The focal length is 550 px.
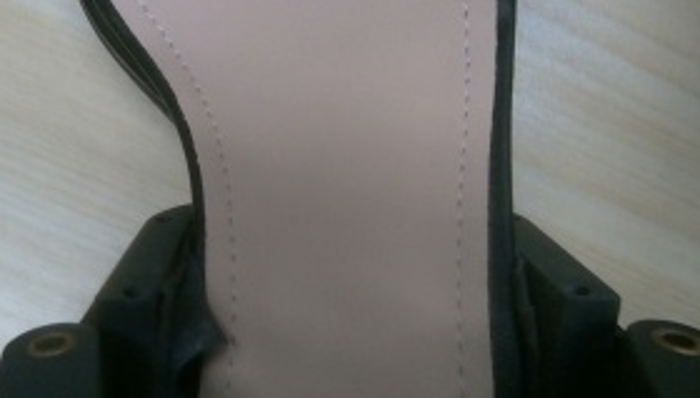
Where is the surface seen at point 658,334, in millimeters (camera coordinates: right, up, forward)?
(38, -17, 73)

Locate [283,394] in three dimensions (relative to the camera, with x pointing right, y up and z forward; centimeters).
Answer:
(-0.9, -2.7, 7.5)

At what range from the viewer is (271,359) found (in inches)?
2.99

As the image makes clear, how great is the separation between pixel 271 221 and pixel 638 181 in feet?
0.308

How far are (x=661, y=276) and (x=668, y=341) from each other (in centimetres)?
7.0

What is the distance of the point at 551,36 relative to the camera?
0.419 feet

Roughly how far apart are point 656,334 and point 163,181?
10.3 centimetres

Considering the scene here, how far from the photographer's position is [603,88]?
129 mm

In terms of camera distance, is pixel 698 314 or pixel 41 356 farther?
pixel 698 314

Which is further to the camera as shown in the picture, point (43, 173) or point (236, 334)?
point (43, 173)

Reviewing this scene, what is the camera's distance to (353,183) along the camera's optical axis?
0.079 m

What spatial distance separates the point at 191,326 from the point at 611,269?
0.102 m

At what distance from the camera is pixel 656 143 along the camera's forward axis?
0.131m

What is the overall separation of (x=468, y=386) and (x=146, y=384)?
4.4 cm

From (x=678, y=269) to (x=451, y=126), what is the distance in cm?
8.6

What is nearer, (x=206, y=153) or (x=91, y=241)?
(x=206, y=153)

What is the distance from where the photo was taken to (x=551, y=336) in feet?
0.249

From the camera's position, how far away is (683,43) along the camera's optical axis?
12.8cm

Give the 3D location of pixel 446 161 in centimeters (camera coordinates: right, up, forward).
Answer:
(1.3, 0.5, 8.0)

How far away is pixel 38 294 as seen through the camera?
0.131 metres

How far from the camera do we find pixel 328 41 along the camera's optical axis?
80mm
